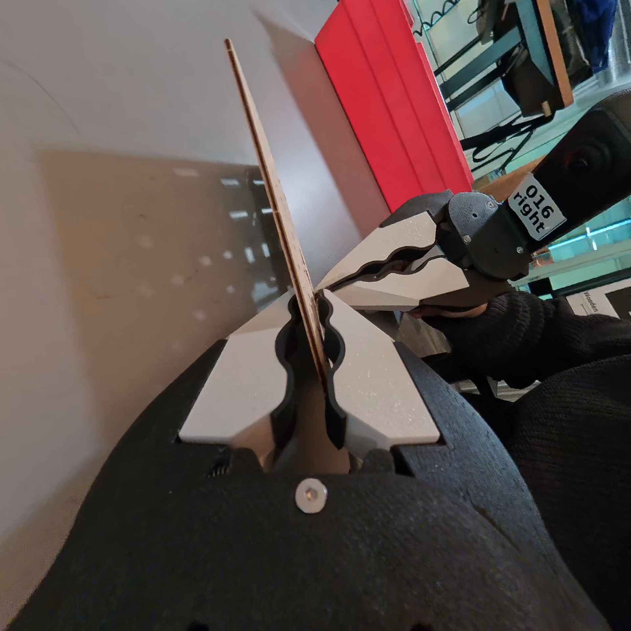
What distance separates the red box located at (x=392, y=103) from the camera? Answer in centimetres.
Answer: Around 33.1 cm.
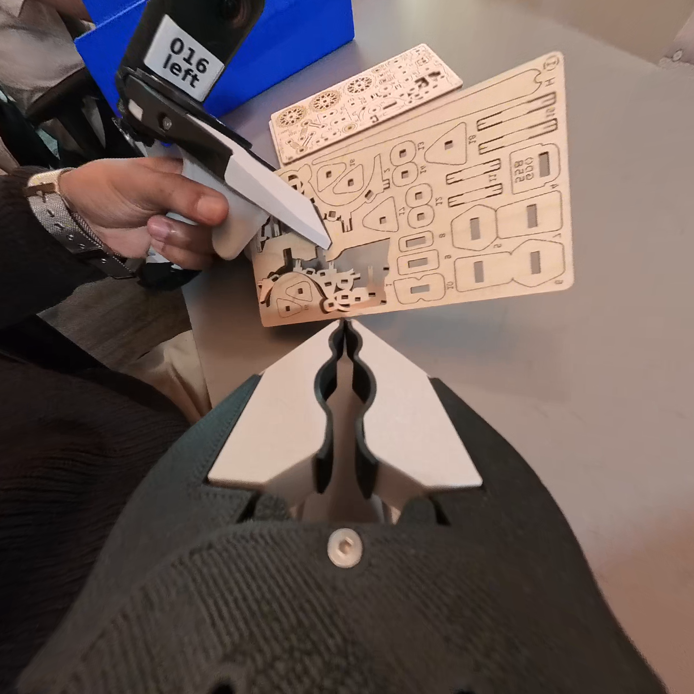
What distance separates the sheet located at (x=469, y=210) from the camera? Answer in centimetres.
Answer: Around 13.1 cm.
